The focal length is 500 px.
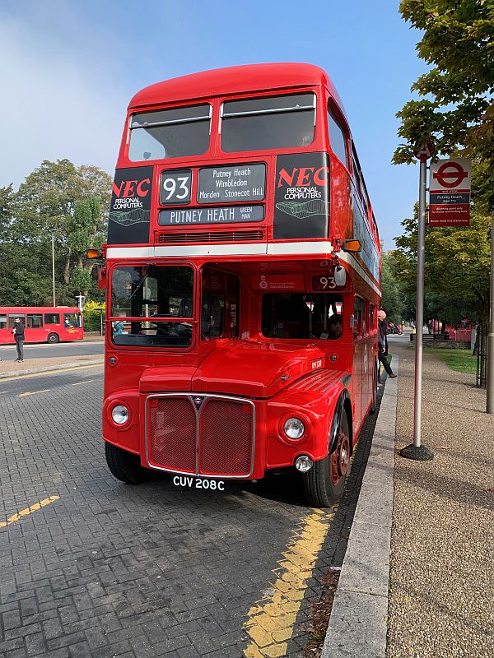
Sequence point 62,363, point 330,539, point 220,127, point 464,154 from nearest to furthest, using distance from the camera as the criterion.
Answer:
point 330,539 < point 220,127 < point 464,154 < point 62,363

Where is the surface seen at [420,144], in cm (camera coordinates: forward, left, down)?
(637, -220, -235)

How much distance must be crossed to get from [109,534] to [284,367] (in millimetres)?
2082

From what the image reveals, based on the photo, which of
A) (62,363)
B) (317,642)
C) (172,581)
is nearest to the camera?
(317,642)

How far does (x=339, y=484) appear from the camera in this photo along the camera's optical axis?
502cm

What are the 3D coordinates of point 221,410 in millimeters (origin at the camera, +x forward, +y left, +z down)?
(4352, 225, 710)

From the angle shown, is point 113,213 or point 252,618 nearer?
point 252,618

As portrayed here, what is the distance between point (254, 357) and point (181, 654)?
2767 millimetres

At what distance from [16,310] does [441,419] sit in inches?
1231

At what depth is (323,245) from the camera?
4.60 metres

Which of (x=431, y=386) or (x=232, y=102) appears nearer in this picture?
(x=232, y=102)

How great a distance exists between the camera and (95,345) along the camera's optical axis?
33.8 m

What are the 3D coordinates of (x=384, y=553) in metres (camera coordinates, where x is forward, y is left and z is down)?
(3.62, -0.99, 1.62)

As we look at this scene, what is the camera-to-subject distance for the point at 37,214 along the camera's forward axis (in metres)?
55.5

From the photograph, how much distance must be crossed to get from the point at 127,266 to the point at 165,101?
1802mm

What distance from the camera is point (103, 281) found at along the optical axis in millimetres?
5391

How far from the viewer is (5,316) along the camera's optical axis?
107ft

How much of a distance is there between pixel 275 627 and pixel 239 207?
3.49m

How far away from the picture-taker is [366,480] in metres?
5.28

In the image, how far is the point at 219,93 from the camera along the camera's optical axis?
509cm

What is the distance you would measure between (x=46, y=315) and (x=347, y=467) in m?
33.9

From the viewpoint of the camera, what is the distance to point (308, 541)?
413 cm

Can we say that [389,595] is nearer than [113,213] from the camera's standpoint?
Yes
